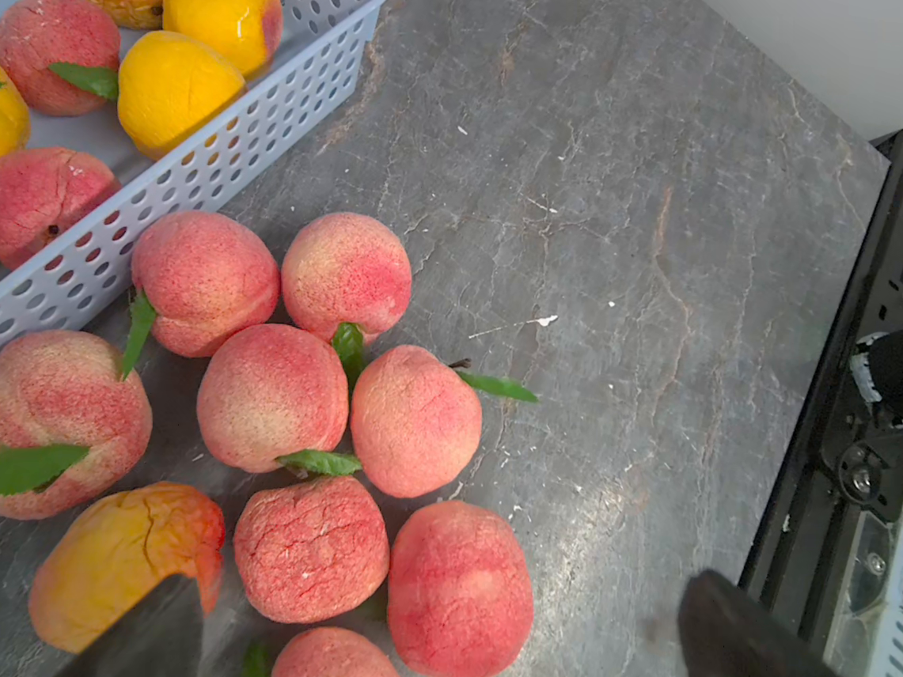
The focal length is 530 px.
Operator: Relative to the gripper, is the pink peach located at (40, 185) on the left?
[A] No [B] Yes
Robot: [B]
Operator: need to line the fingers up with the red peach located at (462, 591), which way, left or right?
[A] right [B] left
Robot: [A]
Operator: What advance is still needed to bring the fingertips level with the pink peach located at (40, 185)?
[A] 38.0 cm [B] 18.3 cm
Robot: [B]
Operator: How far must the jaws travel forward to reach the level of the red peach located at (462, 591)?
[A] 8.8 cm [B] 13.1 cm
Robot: [A]
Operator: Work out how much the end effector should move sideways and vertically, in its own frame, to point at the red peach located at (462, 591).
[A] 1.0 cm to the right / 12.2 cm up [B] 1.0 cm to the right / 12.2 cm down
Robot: [B]
